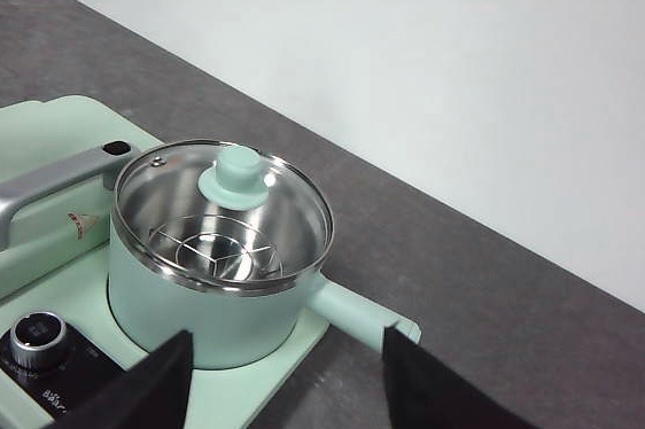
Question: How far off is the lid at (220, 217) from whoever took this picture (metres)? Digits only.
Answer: 0.43

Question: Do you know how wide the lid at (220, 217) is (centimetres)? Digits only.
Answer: 10

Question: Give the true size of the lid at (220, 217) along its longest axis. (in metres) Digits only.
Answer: 0.15

